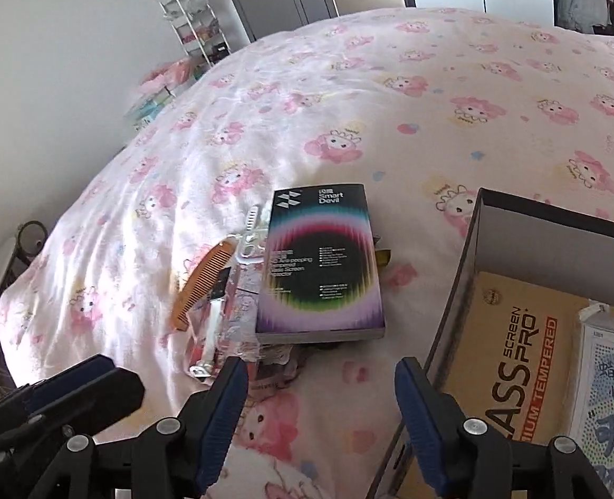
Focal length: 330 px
Where along the depth axis is pixel <97, 212>, counting from the camera, in cm? Leave out the unit.

57.5

depth of pixel <97, 217>
Use cm. Leave out the unit.

55.7

Find the difference in distance from the camera, pixel <272, 17> versus pixel <563, 209>. Use cm. Leave out the unit.

198.8

Find the depth of pixel <196, 114>. Use cm. Leave out the unit.

74.3

Give the depth of pixel <267, 54> relative to the camera. Use cm. Leave out the unit.

91.9

Give the depth of pixel <119, 470> relative to the camera. Use cm. Leave out the unit.

5.8

Give an estimate of the distance between pixel <119, 470> and pixel <272, 17>. Use cm. Leave out the unit.

291.8

